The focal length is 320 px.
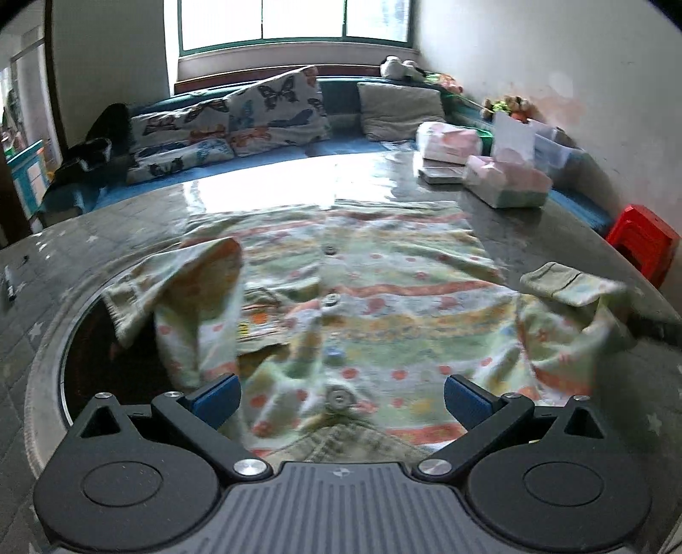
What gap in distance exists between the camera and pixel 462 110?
185.8 cm

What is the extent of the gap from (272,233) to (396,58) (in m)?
2.16

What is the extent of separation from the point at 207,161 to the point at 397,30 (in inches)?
89.99

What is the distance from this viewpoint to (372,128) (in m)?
1.73

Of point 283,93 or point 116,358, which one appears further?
point 283,93

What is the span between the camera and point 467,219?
0.38 metres

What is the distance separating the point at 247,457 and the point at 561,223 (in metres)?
0.52

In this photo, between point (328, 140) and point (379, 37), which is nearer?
point (328, 140)

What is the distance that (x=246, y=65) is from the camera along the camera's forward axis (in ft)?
6.16

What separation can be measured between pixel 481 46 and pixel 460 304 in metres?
2.45

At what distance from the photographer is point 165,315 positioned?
0.702 ft

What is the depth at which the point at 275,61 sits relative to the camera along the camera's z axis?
6.354ft

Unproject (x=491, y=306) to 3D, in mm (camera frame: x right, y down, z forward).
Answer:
(126, 5, 250)

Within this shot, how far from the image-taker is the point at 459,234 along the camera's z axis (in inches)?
13.13

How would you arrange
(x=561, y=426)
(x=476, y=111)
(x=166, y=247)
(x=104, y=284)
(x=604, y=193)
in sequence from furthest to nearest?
1. (x=476, y=111)
2. (x=604, y=193)
3. (x=166, y=247)
4. (x=104, y=284)
5. (x=561, y=426)

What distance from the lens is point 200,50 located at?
1.73 meters

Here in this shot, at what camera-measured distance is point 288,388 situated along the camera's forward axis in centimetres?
19.2

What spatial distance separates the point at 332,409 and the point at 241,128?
175.9cm

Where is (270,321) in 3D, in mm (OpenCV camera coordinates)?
(-57, 17, 245)

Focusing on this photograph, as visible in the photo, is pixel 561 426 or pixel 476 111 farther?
pixel 476 111

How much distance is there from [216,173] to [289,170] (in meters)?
1.05

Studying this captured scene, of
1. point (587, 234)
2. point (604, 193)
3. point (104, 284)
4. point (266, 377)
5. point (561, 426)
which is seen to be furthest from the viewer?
point (604, 193)

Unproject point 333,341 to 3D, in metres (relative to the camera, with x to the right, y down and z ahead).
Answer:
(-0.007, 0.030, 0.223)
